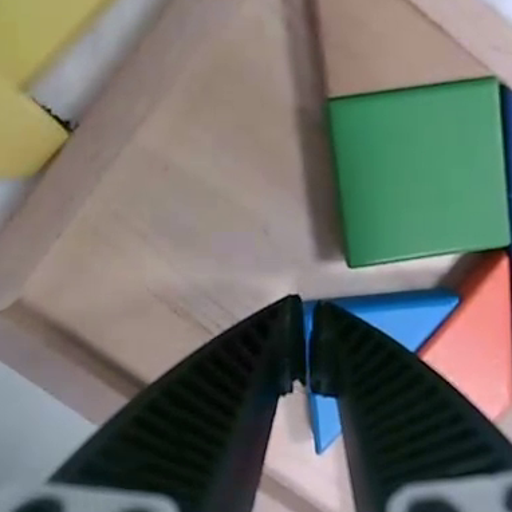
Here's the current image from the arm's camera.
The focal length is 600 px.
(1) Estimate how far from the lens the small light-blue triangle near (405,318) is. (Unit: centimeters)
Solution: Its depth is about 12.9 cm.
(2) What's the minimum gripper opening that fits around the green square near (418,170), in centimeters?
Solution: Maybe 3.5 cm.
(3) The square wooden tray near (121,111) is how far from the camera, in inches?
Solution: 4.9 in.
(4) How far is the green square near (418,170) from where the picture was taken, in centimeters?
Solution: Roughly 12.3 cm from the viewpoint.
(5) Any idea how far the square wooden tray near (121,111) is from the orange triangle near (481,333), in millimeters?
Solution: Roughly 88 mm.
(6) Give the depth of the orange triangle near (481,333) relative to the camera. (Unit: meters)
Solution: Roughly 0.130 m.
